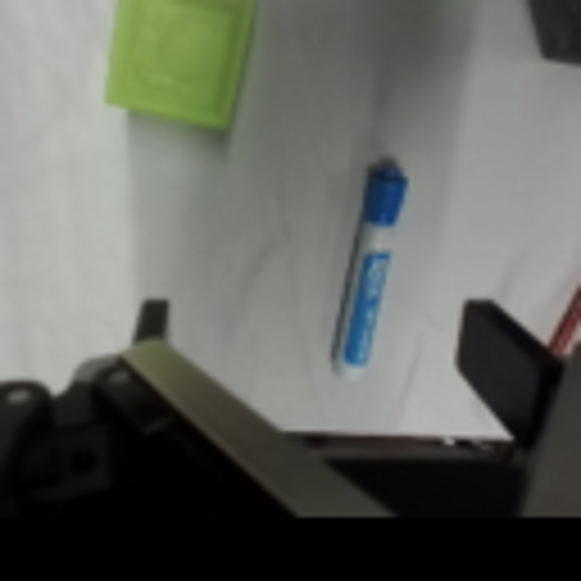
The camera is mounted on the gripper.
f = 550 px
depth from camera for the blue pen at (369, 265)
Answer:
31 centimetres
depth from camera for the spot at (351, 183)
Answer:
30 centimetres
depth from camera for the spot at (215, 265)
Answer:
31 centimetres
